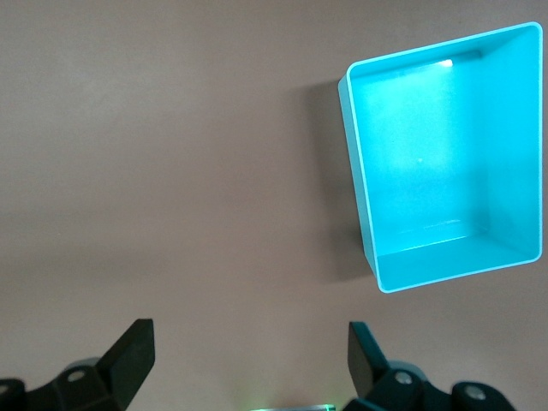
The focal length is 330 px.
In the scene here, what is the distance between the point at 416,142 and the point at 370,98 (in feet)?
0.34

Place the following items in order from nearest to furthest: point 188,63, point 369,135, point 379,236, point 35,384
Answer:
point 188,63 → point 369,135 → point 379,236 → point 35,384

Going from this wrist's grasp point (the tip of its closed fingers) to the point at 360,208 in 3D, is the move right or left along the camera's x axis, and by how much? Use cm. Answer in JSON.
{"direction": "right", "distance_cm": 14.2}

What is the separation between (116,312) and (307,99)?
49.1 centimetres

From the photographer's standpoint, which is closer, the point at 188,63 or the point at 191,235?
the point at 188,63

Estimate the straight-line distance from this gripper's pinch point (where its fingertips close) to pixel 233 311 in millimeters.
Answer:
454

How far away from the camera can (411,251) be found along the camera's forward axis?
0.57 meters

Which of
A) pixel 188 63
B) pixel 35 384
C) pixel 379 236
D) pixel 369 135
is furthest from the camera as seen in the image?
pixel 35 384

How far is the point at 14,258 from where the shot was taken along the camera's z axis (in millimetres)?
555

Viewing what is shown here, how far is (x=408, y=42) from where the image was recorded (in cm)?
49.3

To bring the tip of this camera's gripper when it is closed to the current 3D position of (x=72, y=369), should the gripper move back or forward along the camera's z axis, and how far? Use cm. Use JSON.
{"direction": "back", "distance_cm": 5.8}

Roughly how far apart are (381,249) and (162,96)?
436 millimetres

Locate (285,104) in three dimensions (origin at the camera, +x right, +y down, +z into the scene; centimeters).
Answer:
(1.5, -15.7, 50.8)

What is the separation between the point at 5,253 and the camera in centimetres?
55.1

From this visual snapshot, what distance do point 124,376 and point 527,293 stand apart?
28.32 inches

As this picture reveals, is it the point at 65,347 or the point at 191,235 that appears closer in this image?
the point at 191,235

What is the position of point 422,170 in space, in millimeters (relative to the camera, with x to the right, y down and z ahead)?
(240, -59, 541)

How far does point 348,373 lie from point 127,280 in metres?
0.45

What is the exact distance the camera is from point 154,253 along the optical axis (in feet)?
1.84

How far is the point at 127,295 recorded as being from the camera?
579 mm

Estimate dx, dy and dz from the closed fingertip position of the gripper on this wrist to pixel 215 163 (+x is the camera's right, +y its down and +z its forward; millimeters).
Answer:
(-86, -128, 363)

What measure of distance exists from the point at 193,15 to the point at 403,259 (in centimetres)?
49.8

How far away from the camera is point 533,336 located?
630 millimetres

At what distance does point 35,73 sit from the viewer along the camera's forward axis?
1.588 ft

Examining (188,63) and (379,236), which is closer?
(188,63)

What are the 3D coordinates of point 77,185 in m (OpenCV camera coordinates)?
(-0.319, -0.035, 0.528)

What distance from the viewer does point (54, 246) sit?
55.2 centimetres
